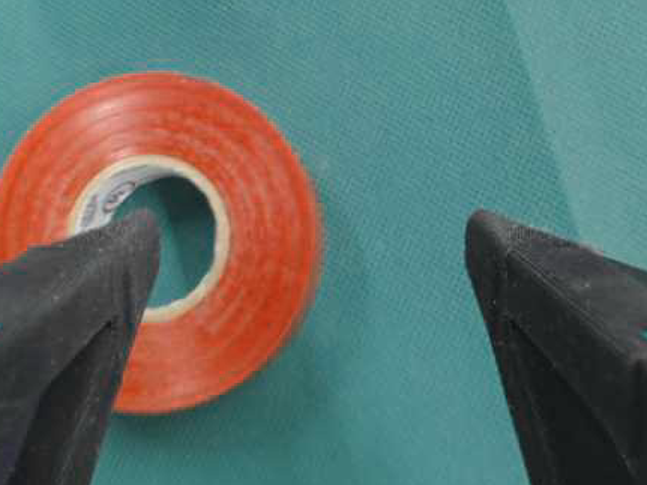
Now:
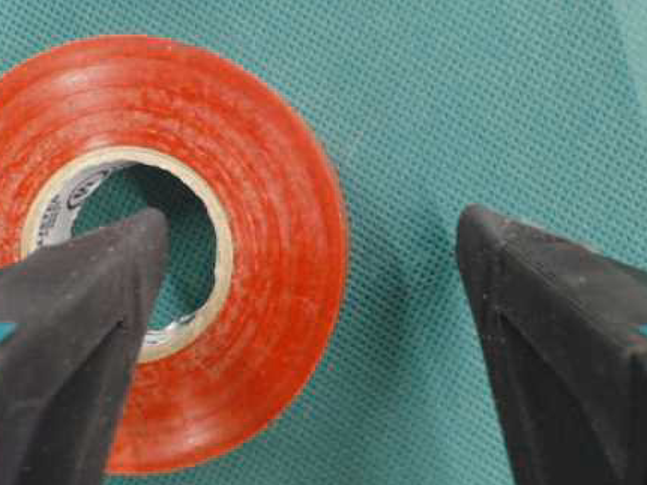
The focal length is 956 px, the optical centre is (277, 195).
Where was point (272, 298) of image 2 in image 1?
[259, 268]
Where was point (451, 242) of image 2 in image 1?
[403, 234]
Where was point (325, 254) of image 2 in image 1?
[298, 233]
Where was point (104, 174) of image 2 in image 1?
[135, 178]
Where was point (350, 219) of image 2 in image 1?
[323, 218]
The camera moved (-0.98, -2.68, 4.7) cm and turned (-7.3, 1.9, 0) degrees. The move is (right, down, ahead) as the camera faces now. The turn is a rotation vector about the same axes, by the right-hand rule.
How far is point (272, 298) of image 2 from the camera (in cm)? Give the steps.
Same point in image 1: (259, 268)
Lens distortion: small
With the camera's turn undone = (259, 268) rotated by (7.3, -1.9, 0) degrees = (227, 146)
Parallax in y = 146 - 298 = -152 px
Pixels from centre = 146 - 195 = -49 px
Depth = (focal length × move down - pixels from centre × move ahead) / parallax = (956 × (-2.68) - (-49) × 4.7) / (-152) = (-2562.08 - (-230.3)) / (-152) = -2331.78 / (-152) = 15.3 cm
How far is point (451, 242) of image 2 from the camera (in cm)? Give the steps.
Same point in image 1: (403, 234)
Lens distortion: small
With the camera's turn undone = (403, 234) rotated by (7.3, -1.9, 0) degrees = (371, 112)
Parallax in y = 112 - 242 = -130 px
Pixels from centre = 112 - 195 = -83 px
Depth = (focal length × move down - pixels from centre × move ahead) / parallax = (956 × (-2.68) - (-83) × 4.7) / (-130) = (-2562.08 - (-390.1)) / (-130) = -2171.98 / (-130) = 16.7 cm
